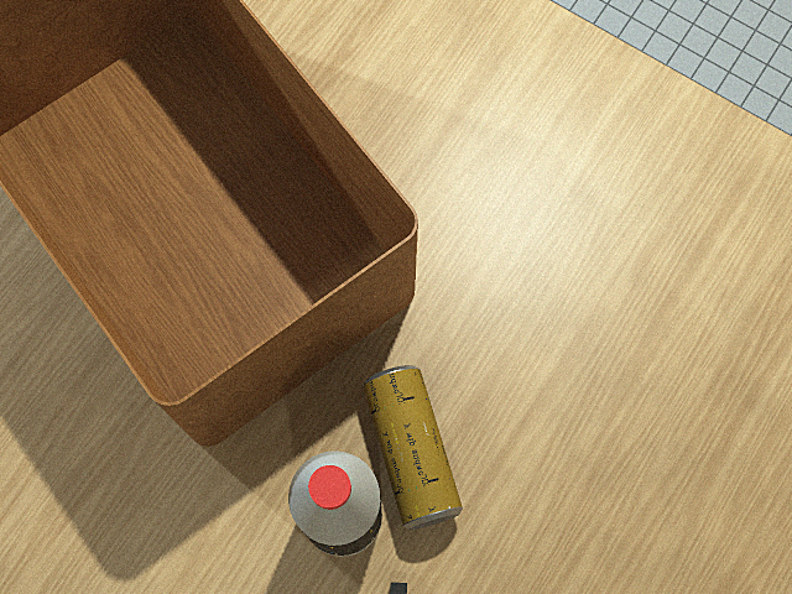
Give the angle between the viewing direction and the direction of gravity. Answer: 17 deg
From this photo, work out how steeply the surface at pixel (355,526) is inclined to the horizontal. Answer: 62 deg
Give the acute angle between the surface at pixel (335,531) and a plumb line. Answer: 29 deg
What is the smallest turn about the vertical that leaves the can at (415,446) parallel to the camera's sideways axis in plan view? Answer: 74 deg
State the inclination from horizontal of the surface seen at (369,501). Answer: 61 deg
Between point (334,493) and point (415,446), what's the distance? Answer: 165 mm
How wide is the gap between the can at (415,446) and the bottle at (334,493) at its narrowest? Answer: 13 mm
